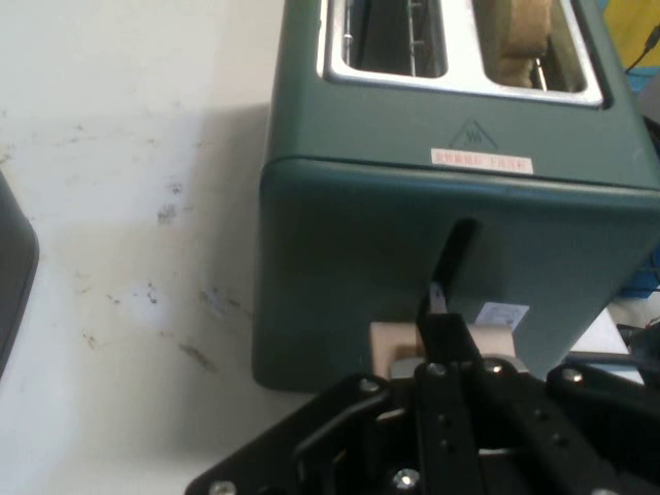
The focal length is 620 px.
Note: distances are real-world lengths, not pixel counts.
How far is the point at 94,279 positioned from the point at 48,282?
0.073 feet

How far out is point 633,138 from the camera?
198 mm

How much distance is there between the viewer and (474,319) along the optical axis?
23.2cm

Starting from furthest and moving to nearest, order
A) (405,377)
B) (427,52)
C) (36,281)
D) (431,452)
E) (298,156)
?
(36,281)
(427,52)
(298,156)
(405,377)
(431,452)

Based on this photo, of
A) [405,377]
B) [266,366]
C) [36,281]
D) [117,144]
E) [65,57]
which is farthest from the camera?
[65,57]

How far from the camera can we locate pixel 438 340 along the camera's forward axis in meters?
0.159

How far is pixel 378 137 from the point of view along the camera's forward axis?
0.186m

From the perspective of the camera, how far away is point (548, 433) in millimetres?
109

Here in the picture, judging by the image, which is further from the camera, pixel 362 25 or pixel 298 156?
pixel 362 25

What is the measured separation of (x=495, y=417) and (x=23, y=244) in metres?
0.267

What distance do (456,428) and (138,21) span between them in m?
0.446

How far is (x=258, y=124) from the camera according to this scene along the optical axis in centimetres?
41.9

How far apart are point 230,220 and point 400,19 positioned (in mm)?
145

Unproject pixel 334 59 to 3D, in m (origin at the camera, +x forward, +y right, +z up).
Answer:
(0.206, 0.001, 0.062)

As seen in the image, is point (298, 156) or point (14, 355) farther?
point (14, 355)

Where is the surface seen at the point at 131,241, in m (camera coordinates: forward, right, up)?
(0.348, -0.111, 0.003)

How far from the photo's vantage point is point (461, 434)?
112 millimetres

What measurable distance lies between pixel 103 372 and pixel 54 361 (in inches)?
0.96

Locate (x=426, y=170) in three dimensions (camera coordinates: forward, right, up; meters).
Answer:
(0.181, 0.028, 0.022)

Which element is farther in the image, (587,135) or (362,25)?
(362,25)

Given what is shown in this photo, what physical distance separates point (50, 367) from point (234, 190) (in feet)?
0.473

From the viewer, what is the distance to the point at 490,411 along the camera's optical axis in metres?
0.128

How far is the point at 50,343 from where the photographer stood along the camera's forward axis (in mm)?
305
